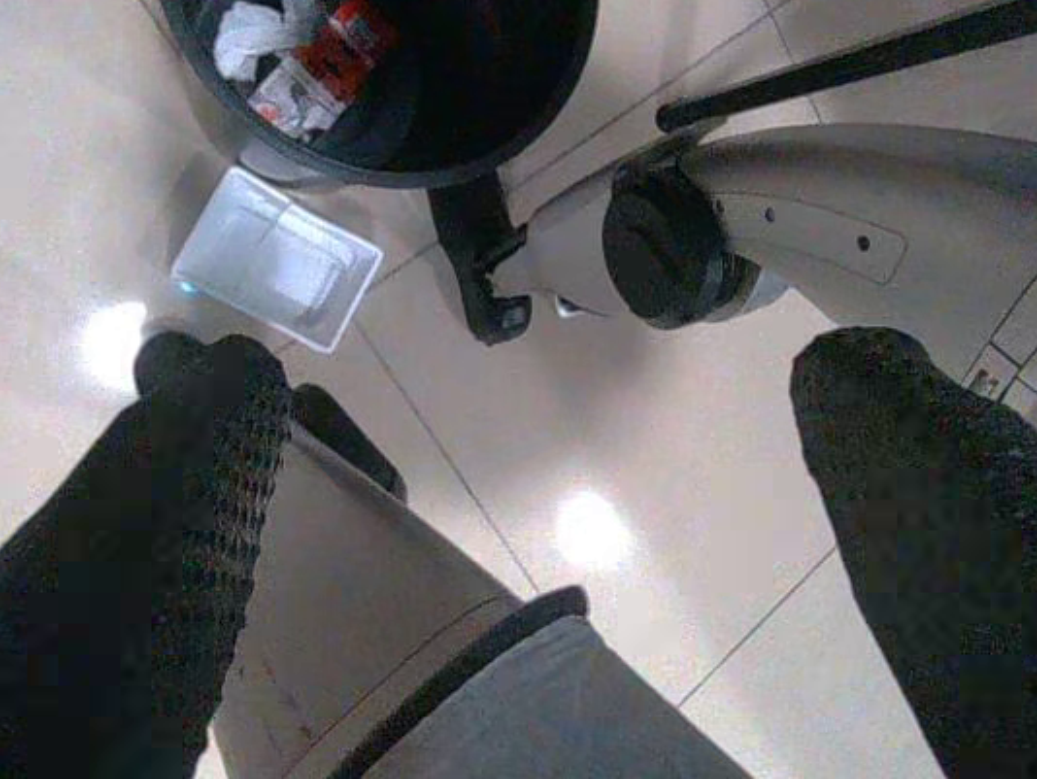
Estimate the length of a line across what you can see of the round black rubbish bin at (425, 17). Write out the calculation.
True span ≈ 23.9 cm
Endpoints: (167, 17), (595, 17)
Span in the image = 595 - 167 = 428 px
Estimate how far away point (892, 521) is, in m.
0.081
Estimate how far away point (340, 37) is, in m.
0.628
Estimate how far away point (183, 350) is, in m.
0.608
